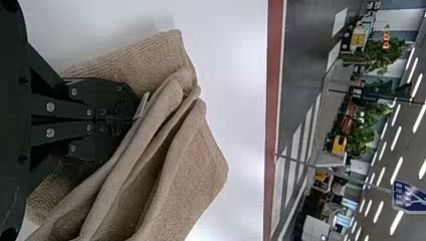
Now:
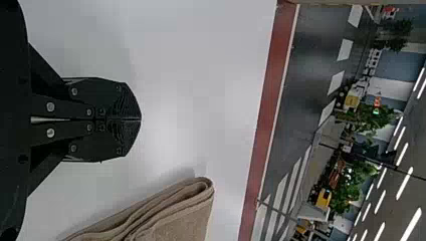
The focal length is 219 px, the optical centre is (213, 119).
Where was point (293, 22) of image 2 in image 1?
out of view
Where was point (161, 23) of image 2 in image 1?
out of view
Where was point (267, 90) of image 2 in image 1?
[269, 38]
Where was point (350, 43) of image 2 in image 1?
out of view
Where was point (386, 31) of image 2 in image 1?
out of view
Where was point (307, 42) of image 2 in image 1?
out of view
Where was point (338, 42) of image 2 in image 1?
out of view
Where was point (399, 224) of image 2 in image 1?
[418, 155]
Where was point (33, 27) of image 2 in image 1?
out of view
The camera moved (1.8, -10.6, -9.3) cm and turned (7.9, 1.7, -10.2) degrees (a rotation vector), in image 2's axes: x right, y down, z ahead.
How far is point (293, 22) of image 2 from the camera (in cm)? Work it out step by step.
In image 1: out of view, so can't triangulate
Depth by eye ≈ 273.9 cm
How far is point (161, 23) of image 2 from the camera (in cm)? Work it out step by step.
In image 1: out of view, so can't triangulate
Depth by eye ≈ 23.1 cm
